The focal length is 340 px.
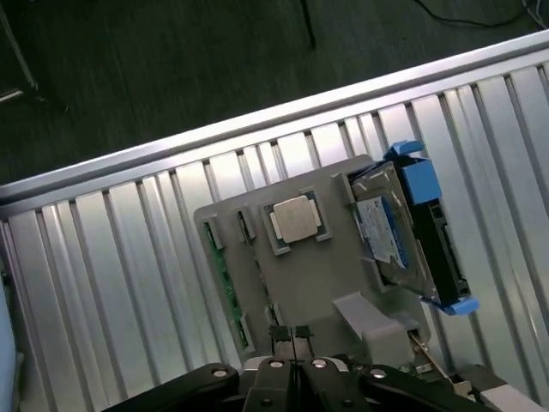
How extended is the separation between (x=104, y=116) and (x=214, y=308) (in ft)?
3.674

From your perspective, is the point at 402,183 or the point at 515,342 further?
the point at 515,342

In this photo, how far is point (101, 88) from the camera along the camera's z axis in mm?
1240

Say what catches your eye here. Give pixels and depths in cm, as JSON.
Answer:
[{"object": "blue caddy", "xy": [403, 232], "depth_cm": 24.1}, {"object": "ram", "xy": [229, 288], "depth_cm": 35.2}, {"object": "loose processor", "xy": [297, 220], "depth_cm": 35.7}, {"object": "grey holder", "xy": [314, 280], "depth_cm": 36.7}]

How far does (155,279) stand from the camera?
0.372 meters

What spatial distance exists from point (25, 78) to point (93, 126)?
9.42 inches

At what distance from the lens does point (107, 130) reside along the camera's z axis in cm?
122.6

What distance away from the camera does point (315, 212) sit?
359mm

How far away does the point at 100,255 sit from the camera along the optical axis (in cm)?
37.4

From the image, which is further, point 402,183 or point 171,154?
point 171,154

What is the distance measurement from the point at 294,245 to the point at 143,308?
0.181m

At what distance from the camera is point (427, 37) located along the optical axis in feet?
4.151

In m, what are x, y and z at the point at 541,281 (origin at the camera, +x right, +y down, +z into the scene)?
(0.299, 0.080, 0.372)

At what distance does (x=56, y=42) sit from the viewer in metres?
1.256

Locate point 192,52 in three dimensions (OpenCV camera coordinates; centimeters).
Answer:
(-30.3, -58.6, 125.1)

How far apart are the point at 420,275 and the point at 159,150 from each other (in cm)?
29.6

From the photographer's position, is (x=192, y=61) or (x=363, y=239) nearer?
(x=363, y=239)

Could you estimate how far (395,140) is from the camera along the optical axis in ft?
1.249
